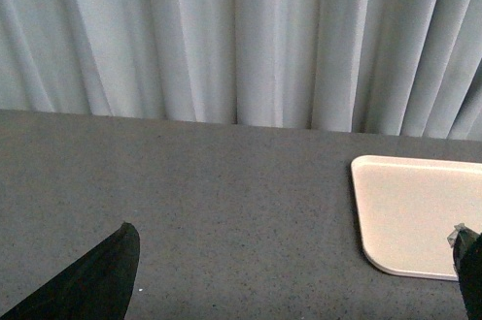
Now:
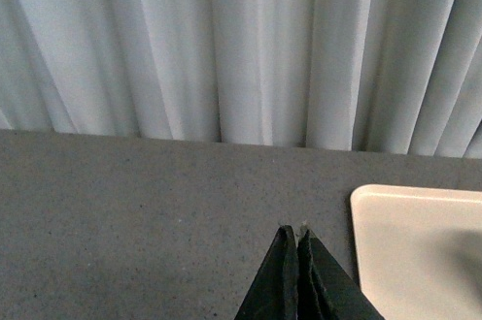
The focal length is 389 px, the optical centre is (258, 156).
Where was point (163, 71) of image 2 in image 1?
[191, 59]
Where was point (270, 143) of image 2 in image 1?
[281, 125]
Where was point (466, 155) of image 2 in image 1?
[450, 136]
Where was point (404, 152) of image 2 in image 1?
[397, 134]
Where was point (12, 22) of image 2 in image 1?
[63, 16]
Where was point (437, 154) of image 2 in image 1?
[425, 135]
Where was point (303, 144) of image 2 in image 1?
[309, 127]
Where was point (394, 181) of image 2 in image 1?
[387, 155]
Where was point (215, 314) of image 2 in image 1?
[242, 245]
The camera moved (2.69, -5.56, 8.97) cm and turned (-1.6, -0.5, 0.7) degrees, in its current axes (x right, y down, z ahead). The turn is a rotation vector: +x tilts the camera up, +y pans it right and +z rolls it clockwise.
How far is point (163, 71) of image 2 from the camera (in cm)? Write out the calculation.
Match in image 1: (191, 59)
Lens distortion: small
Corrected for the turn = (191, 59) rotated by (1.6, 0.5, -0.7) degrees = (193, 48)
Shift in x = 193 - 163 = 30 px
Pixels from centre = 193 - 258 = -65 px
Depth = (focal length · move right - pixels from centre · move ahead) / shift = (389 · 2.69 - (-65) · 8.97) / 30 = (1046.41 - (-583.05)) / 30 = 1629.46 / 30 = 54.3 cm
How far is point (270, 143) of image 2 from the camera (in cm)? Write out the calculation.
Match in image 1: (281, 125)
Lens distortion: small
Corrected for the turn = (281, 125) rotated by (1.6, 0.5, -0.7) degrees = (284, 114)
Shift in y = 114 - 143 = -29 px
Pixels from centre = 114 - 156 = -42 px
Depth = (focal length · move down - pixels from centre · move ahead) / shift = (389 · (-5.56) - (-42) · 8.97) / (-29) = (-2162.84 - (-376.74)) / (-29) = -1786.1 / (-29) = 61.6 cm
